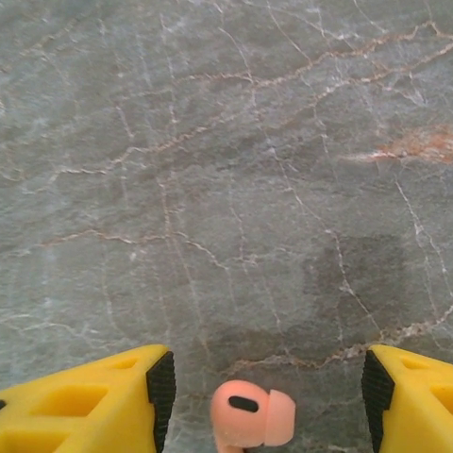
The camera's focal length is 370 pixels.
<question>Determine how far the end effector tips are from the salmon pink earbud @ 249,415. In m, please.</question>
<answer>0.013 metres</answer>
